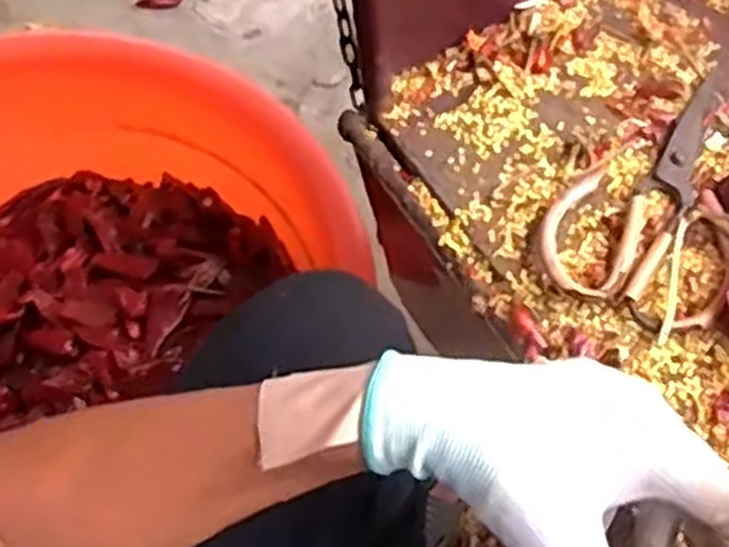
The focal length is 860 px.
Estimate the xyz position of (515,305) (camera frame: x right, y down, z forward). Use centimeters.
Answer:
(8.5, 1.8, 47.8)

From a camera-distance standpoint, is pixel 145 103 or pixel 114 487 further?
pixel 145 103

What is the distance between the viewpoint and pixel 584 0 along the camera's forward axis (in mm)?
595

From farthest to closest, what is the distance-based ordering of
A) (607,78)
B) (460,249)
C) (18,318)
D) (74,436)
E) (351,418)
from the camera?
(18,318)
(607,78)
(460,249)
(74,436)
(351,418)

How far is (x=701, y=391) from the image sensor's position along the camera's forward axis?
0.44 metres

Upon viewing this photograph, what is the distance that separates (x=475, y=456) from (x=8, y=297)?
69.0 cm

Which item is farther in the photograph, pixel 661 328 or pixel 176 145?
pixel 176 145

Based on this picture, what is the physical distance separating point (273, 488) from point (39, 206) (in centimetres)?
70.2

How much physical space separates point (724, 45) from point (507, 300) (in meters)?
0.24

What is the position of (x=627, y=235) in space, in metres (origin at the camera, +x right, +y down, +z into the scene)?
(0.150, -0.022, 0.482)

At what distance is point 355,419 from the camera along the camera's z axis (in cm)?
32.0

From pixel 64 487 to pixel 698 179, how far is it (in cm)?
38.8

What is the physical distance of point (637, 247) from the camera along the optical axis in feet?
1.58

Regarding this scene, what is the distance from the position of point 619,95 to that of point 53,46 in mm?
563

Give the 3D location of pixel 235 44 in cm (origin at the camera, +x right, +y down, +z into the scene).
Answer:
(-16.7, -29.9, 115.4)

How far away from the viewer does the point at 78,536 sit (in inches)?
14.10

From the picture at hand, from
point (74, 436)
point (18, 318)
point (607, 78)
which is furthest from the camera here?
point (18, 318)

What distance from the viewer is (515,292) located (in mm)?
482

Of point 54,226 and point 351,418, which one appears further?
point 54,226

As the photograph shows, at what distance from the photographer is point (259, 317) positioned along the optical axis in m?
0.43

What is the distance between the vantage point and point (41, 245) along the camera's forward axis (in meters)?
0.93

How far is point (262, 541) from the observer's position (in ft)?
1.38
